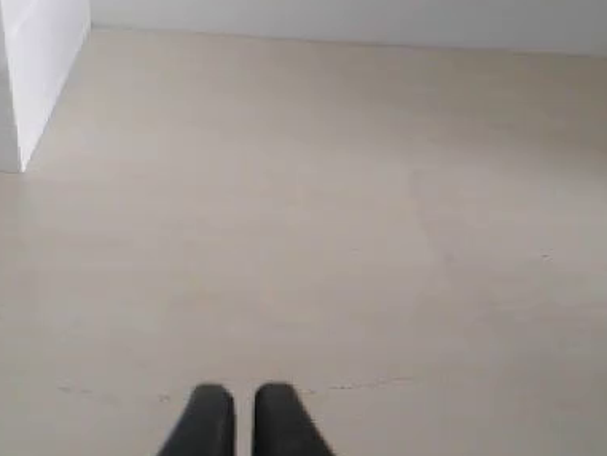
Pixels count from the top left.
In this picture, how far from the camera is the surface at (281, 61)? About 62.3cm.
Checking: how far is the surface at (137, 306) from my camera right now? About 37.7cm.
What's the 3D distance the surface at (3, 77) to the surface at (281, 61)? About 25.3cm.
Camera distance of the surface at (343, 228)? About 44.4cm.
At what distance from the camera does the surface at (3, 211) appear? About 43.1cm.
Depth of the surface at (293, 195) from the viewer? About 46.8cm.
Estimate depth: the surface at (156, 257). About 40.8cm.
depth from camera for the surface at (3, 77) About 42.2cm.
